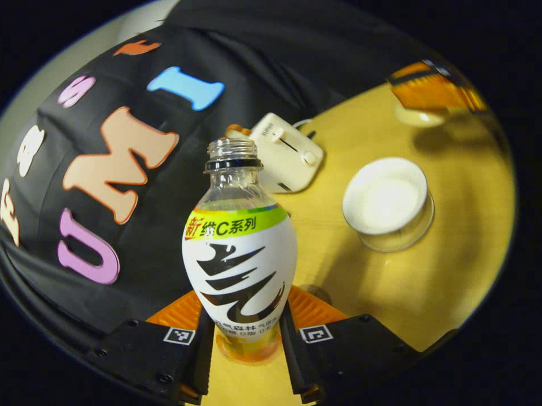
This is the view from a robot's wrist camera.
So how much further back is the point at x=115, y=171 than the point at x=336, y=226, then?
0.178m

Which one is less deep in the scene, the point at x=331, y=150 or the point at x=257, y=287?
the point at x=257, y=287

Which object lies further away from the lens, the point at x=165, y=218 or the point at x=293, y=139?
the point at x=165, y=218

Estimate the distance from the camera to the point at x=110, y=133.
0.419m

